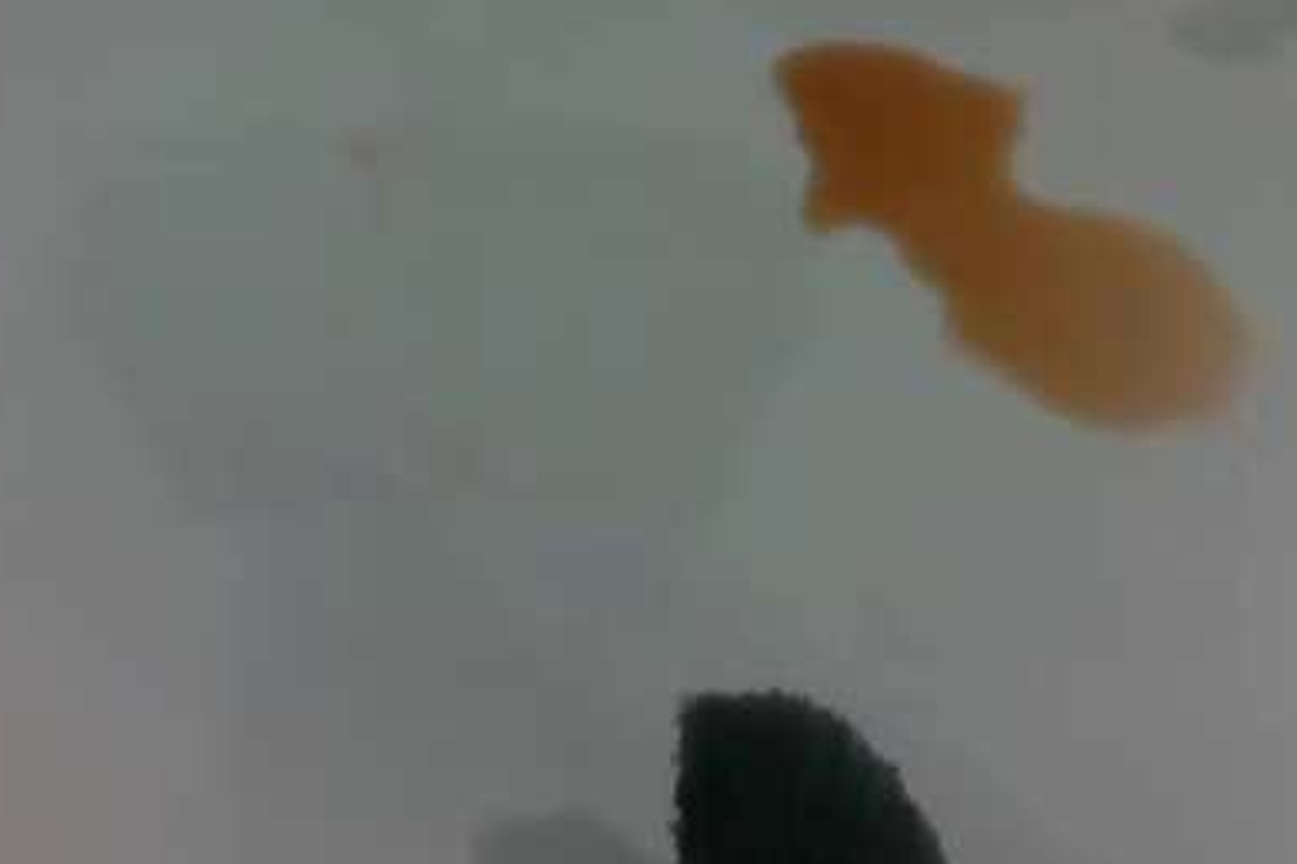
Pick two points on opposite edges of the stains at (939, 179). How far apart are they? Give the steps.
True span ~ 8.2 cm
Endpoints: (784, 58), (1225, 404)
Span in pixels = sqrt((1225 - 784)**2 + (404 - 58)**2) = 561 px
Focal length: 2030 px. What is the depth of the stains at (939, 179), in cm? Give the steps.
Depth = focal length * true span / span in pixels = 2030 * 8.2 / 561 = 29.7 cm
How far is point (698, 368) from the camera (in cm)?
27.5
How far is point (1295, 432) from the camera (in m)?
0.287
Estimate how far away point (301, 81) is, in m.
0.294
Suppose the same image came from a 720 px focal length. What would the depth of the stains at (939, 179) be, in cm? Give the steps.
Depth = focal length * true span / span in pixels = 720 * 8.2 / 561 = 10.5 cm
